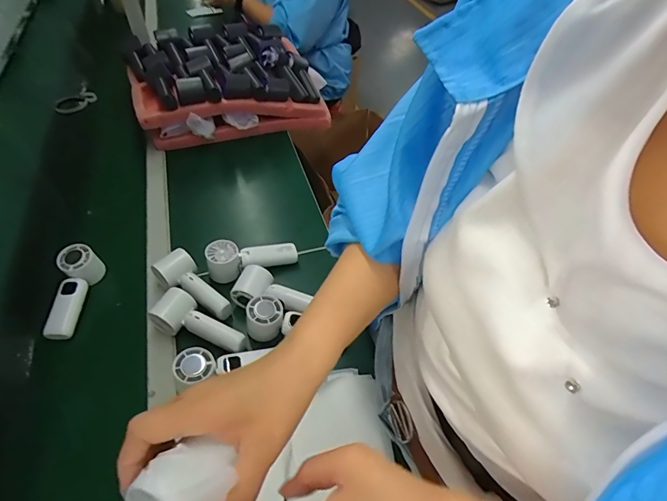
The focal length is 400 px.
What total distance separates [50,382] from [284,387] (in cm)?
50.5

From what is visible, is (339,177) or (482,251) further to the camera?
(339,177)

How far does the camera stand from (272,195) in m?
1.00

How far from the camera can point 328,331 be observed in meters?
0.31

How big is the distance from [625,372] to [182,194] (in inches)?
34.94

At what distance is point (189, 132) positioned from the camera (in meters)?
0.93

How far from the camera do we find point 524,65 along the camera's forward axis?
21.0cm

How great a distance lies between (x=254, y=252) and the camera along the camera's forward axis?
701mm

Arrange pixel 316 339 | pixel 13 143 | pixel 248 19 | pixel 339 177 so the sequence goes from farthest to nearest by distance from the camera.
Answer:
pixel 248 19, pixel 13 143, pixel 339 177, pixel 316 339

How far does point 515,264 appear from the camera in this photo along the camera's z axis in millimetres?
226

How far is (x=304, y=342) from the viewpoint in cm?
30.0

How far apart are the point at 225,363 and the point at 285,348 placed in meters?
0.31

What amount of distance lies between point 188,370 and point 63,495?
0.26 metres

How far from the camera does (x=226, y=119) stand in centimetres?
94.1

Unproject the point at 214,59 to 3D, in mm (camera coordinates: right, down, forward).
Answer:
(-303, -484, 1018)

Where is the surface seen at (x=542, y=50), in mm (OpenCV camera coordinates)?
(97, -93, 187)

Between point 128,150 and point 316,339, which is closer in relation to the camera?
point 316,339

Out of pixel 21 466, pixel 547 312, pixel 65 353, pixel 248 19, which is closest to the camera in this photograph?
pixel 547 312

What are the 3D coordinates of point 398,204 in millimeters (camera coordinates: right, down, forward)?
(49, -35, 305)

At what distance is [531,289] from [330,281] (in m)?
0.18

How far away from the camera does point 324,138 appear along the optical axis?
5.030 ft

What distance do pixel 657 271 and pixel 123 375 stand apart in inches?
27.73

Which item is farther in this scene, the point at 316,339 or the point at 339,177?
the point at 339,177
